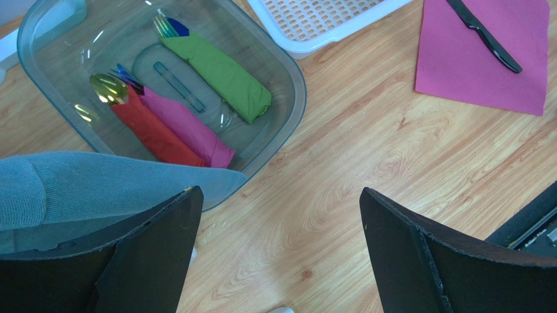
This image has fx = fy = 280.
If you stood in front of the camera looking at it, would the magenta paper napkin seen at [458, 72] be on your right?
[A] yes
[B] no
[B] no
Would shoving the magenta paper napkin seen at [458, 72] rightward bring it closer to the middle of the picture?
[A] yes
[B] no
[B] no
